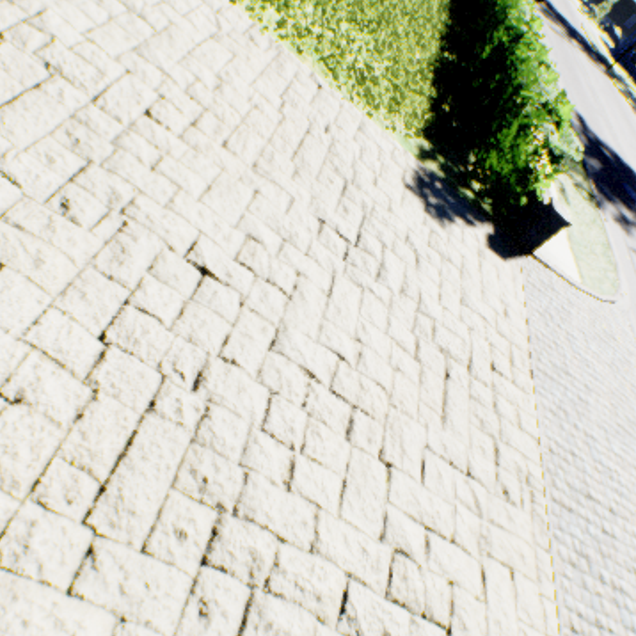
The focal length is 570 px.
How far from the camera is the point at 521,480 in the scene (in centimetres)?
620

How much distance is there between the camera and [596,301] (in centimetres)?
1087

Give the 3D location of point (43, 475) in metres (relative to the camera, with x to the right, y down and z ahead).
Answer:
(-1.61, 0.93, 3.48)

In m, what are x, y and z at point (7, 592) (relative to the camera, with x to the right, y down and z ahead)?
(-1.59, 1.42, 3.07)

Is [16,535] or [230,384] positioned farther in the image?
[230,384]

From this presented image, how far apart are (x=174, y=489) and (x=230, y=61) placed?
233 inches

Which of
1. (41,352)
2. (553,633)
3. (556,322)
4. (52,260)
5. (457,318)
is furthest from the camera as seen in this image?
(556,322)

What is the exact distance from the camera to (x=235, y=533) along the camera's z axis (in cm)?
395

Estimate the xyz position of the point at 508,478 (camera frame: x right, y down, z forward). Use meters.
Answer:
(2.11, 1.76, 6.09)

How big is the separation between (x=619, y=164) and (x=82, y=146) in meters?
22.1

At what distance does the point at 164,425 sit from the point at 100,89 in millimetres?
3597

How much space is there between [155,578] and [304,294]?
3074 mm

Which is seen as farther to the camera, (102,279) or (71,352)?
(102,279)

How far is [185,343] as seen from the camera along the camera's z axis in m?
4.62

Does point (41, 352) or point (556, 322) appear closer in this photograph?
point (41, 352)

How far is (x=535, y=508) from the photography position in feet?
19.9

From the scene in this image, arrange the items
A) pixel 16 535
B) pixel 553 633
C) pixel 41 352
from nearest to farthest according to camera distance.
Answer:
pixel 16 535 < pixel 41 352 < pixel 553 633

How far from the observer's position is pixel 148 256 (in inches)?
193

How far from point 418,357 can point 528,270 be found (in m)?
4.46

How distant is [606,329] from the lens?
407 inches

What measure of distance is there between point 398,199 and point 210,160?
10.5ft

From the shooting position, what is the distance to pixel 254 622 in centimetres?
368

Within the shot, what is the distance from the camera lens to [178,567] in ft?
11.8
